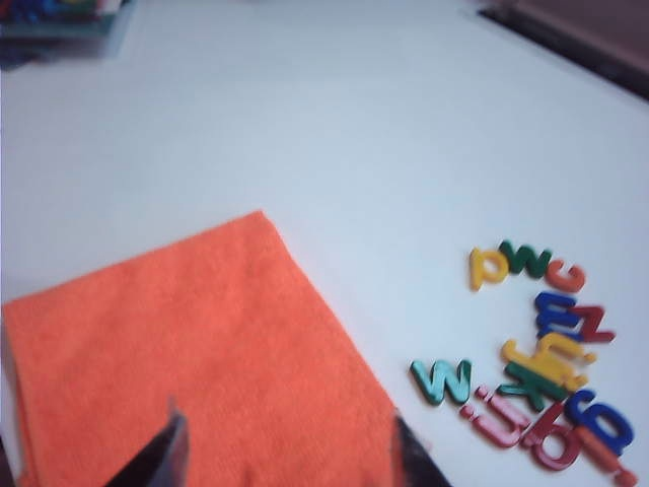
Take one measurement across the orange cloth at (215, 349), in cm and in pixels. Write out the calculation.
Real size ~ 17.5 cm
Edge pixels: (8, 349), (355, 349)
Apparent size = 355 - 8 = 347 px
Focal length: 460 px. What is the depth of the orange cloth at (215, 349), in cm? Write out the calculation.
Depth = focal length * real size / apparent size = 460 * 17.5 / 347 = 23.2 cm
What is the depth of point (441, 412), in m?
0.24
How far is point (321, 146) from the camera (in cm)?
37.6
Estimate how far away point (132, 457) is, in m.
0.20
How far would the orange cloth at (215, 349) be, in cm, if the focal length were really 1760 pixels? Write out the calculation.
Depth = focal length * real size / apparent size = 1760 * 17.5 / 347 = 88.8 cm
